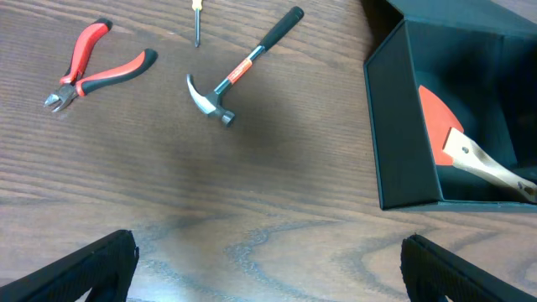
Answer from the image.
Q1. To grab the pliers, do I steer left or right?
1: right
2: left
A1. 2: left

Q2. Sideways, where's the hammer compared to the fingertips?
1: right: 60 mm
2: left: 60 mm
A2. 2: left: 60 mm

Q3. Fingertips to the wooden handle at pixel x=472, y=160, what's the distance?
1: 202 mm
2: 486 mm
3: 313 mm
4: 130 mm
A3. 3: 313 mm

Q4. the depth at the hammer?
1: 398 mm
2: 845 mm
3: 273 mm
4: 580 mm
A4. 3: 273 mm

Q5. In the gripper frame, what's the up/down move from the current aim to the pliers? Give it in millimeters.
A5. Up: 15 mm.

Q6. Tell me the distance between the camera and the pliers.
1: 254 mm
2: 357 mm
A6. 1: 254 mm

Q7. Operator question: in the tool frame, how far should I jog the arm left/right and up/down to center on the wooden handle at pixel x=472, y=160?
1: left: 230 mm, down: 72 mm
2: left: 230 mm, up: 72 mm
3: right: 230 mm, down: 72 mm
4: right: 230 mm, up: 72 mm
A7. 3: right: 230 mm, down: 72 mm

